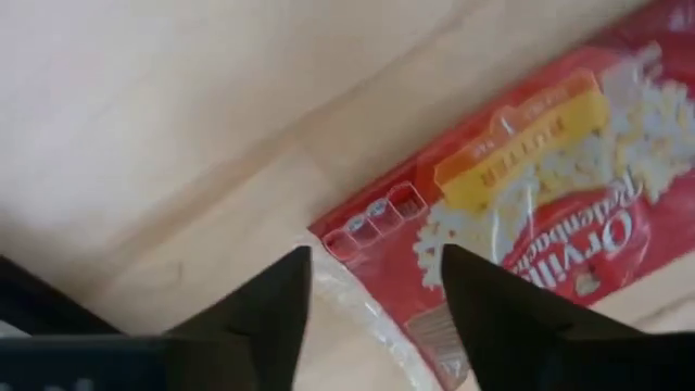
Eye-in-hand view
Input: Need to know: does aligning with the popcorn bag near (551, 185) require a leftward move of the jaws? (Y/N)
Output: N
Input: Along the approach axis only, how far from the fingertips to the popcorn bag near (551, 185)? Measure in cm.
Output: 3 cm
